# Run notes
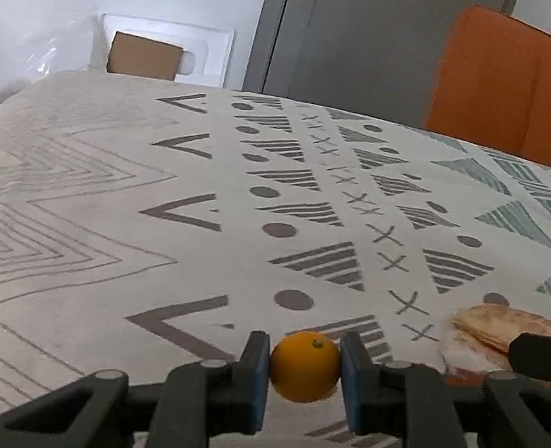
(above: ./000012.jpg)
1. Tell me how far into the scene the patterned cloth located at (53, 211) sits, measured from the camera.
23.5 centimetres
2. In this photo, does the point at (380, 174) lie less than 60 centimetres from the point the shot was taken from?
yep
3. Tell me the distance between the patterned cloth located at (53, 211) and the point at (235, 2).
143.6 centimetres
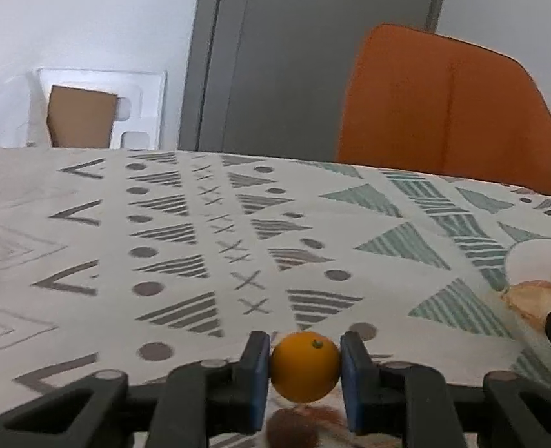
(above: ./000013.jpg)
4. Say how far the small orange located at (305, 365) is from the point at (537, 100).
87.5 centimetres
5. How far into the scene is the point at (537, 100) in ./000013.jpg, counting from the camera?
80.2 centimetres
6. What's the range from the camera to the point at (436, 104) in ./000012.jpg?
64.9 centimetres
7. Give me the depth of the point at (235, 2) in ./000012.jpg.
147.5 centimetres
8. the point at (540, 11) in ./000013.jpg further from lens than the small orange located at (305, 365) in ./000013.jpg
yep
